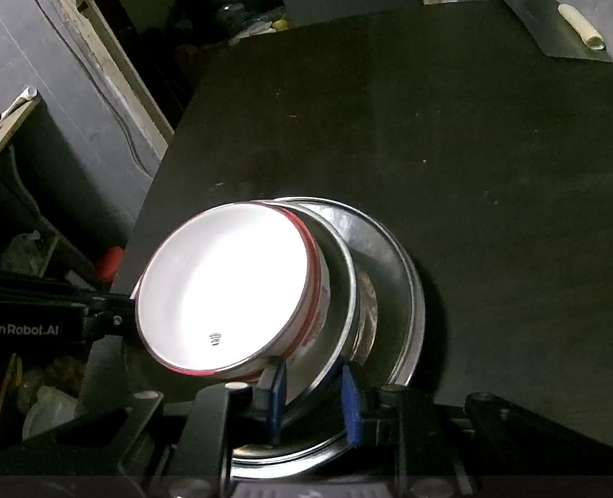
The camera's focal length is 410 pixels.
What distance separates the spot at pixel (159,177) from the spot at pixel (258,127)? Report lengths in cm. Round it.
11
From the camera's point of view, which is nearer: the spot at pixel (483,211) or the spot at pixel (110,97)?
spot at pixel (483,211)
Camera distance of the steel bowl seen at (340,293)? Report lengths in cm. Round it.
16
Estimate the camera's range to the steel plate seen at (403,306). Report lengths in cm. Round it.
18
